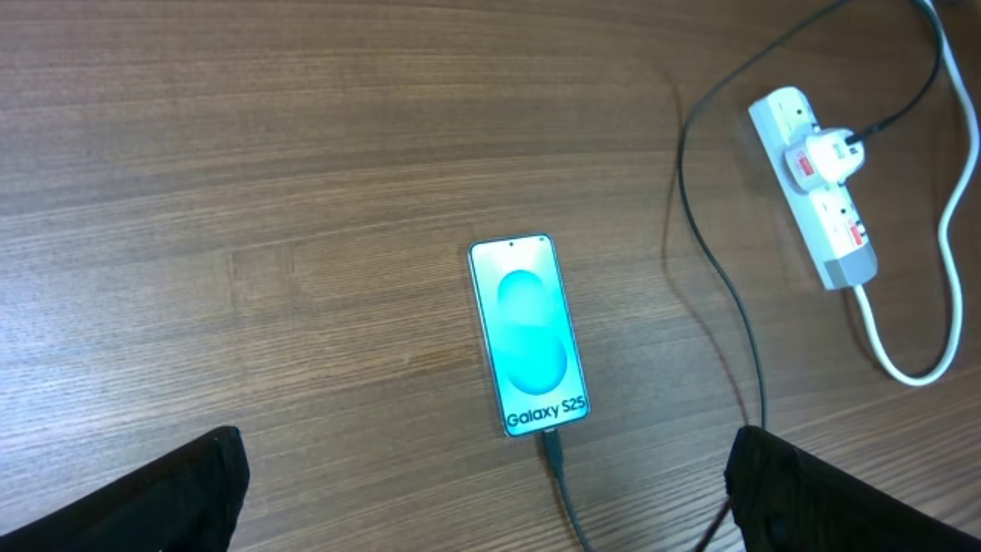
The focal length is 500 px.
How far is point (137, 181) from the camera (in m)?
0.323
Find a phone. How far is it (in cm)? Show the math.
Pixel: (529, 338)
Endpoints: (507, 240), (549, 427)
Apparent size = √((549 - 507)² + (427 - 240)²) = 192 px
Physical size ≈ 14.4 cm
Depth = focal length × physical size / apparent size = 500 × 14.4 / 192 = 37.5 cm
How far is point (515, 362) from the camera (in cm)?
37.0
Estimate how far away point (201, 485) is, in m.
0.080
